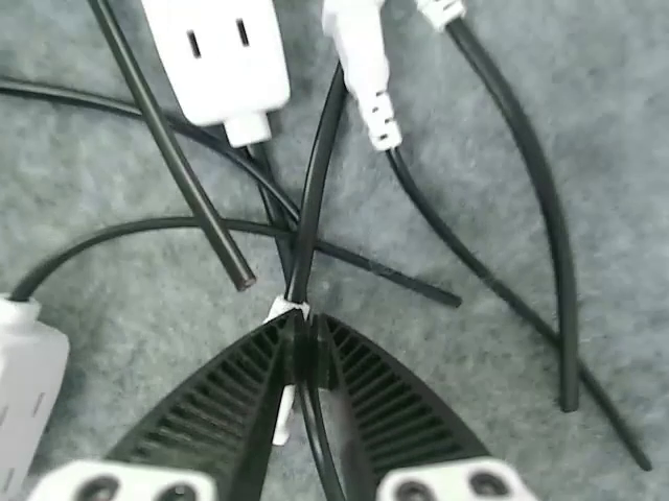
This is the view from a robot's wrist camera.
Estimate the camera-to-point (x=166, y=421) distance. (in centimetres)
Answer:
8.6
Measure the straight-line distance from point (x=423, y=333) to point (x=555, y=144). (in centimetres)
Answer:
7.0
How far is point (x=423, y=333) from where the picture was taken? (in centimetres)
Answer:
14.4
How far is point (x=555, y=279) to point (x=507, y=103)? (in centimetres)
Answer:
5.1
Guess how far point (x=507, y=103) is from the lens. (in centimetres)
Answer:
13.0
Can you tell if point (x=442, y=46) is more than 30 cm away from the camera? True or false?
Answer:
false
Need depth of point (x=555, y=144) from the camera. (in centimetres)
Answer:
14.4
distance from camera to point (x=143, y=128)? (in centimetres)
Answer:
13.4
